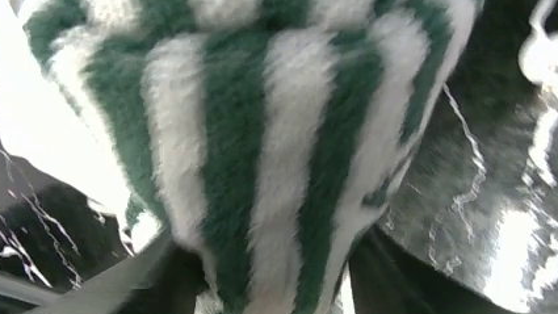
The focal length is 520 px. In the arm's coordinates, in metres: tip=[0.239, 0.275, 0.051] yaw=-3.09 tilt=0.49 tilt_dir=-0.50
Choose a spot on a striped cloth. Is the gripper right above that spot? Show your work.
Striped cloth: pixel (252, 22)
Going straight down, the gripper lands at: (325, 149)
Gap right in the image ≈ 0.015 m (measured in the arm's xy plane; from this camera angle, the point appears left of the landing spot)
Gap up in the image ≈ 0.075 m
Image right, in the arm's axes = (cos(yaw), sin(yaw)) = (cos(-3.09), sin(-3.09)) = (-0.999, -0.052)
Image up, in the arm's axes = (-sin(yaw), cos(yaw)) = (0.052, -0.999)
Move = gap right · image right + gap up · image up = 0.015 · (-0.999, -0.052) + 0.075 · (0.052, -0.999) = (-0.011, -0.076) m
Target = tip + move = (0.239, 0.275) + (-0.011, -0.076) = (0.228, 0.199) m
Length of the move = √((-0.011)² + (-0.076)²) = 0.077 m
Lined up (within 0.02 m)? 0.077 ≥ 0.02, so no
